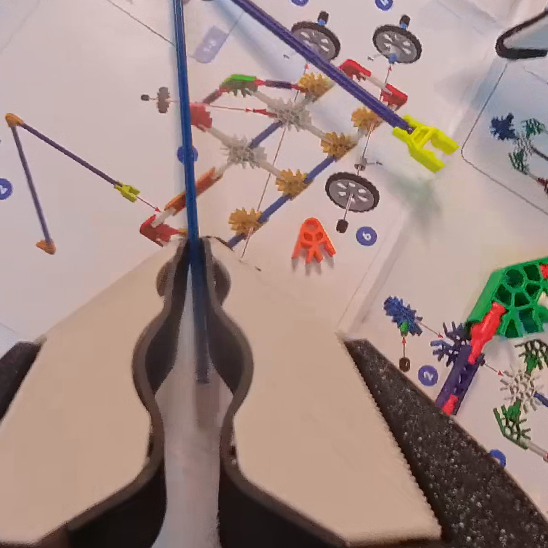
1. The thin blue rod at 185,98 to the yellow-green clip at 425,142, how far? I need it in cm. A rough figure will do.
8 cm
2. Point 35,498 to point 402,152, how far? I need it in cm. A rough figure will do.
16 cm
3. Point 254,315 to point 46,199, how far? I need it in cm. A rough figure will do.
9 cm
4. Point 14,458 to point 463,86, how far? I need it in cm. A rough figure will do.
19 cm
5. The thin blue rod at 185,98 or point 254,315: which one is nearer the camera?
point 254,315
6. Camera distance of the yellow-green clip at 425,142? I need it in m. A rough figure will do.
0.18 m
